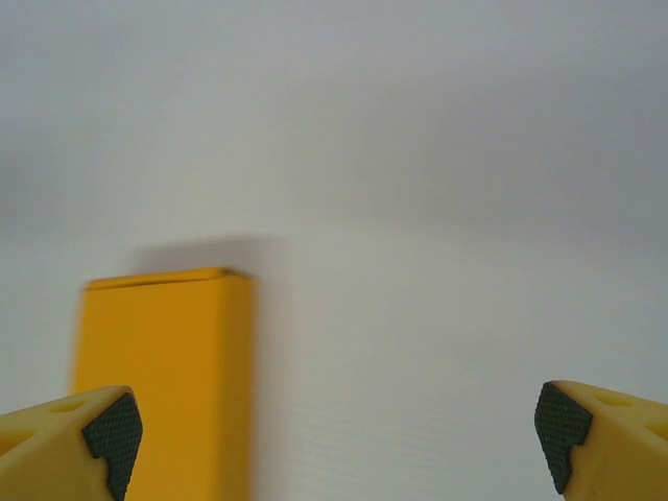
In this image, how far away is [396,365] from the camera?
230 millimetres

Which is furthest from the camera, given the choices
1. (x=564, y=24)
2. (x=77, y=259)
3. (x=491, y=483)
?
(x=77, y=259)

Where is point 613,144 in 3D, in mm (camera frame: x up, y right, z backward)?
(59, 155, -227)

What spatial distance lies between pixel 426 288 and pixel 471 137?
98 millimetres

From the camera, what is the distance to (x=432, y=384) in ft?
0.728

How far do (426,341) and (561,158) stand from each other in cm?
13.1

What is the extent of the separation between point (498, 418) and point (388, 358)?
64 mm

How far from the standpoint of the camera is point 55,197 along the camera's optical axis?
1.097 ft

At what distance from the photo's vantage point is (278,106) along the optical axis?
0.972ft

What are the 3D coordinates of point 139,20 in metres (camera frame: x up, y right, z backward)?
(0.206, -0.176, -0.361)

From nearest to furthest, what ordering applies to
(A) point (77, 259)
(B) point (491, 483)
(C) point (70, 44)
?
(B) point (491, 483), (A) point (77, 259), (C) point (70, 44)

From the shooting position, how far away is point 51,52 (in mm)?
384

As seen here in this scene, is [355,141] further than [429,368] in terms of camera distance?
Yes

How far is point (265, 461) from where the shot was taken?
0.773ft

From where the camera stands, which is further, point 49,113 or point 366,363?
point 49,113

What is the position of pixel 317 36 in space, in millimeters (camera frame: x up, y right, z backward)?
(160, -14, -302)

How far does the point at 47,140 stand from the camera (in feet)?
1.164

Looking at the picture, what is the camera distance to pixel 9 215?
0.344 meters

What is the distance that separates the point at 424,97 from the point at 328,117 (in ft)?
0.216

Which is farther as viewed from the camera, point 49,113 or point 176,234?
point 49,113

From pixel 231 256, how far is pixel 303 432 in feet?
0.396

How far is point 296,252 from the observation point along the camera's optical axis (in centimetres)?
26.3

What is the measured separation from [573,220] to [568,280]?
0.034 meters
